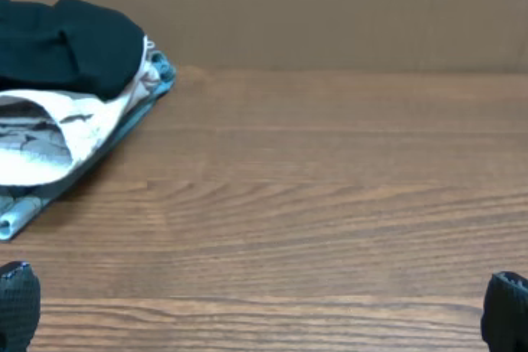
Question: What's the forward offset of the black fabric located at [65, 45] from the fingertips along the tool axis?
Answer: About 30.3 centimetres.

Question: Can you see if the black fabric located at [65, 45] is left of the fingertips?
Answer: Yes.

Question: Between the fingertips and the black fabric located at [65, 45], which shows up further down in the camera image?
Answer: The fingertips.

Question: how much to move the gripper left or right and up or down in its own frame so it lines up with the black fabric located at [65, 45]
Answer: 16.3 centimetres to the left, 3.9 centimetres down.

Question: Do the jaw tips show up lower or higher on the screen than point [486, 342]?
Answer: Higher.

